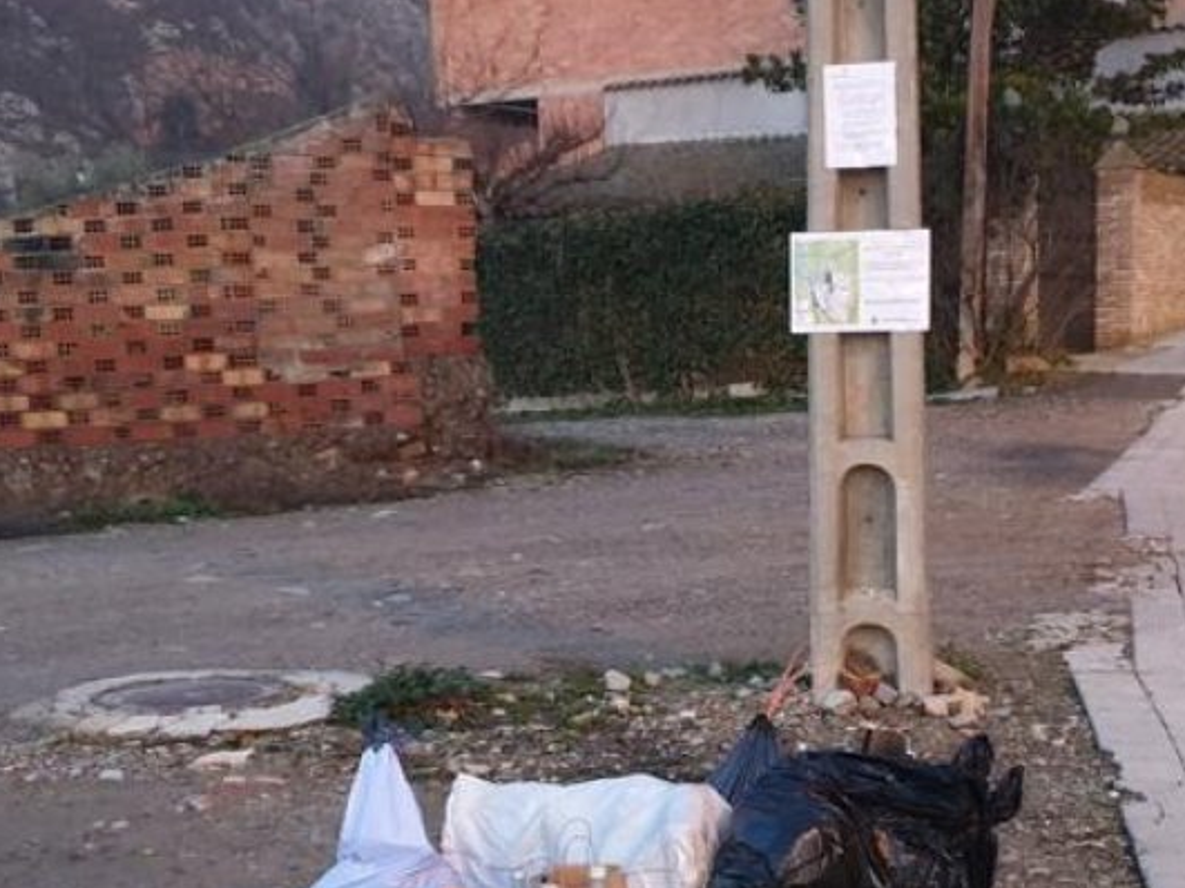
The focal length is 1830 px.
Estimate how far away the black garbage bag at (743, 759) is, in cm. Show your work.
Opposite edges: (778, 727), (717, 793)
True size ≈ 21.4 cm
Size in the image = sqrt((778 - 717)^2 + (793 - 727)^2) = 90 px
Distance = focal length * true size / size in the image = 1830 * 21.4 / 90 = 435.1 cm
